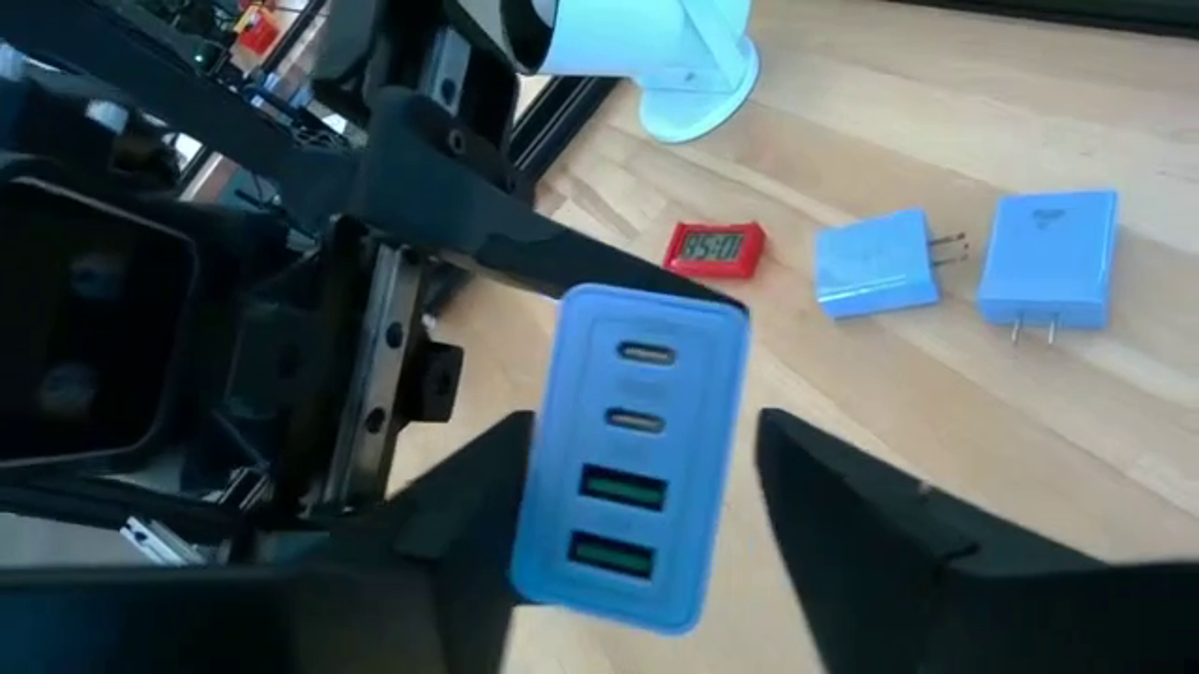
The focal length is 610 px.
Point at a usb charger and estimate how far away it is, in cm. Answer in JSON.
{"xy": [1046, 270], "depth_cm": 26.1}
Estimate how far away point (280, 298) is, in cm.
12.9
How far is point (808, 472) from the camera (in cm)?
8.6
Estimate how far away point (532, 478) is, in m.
0.084
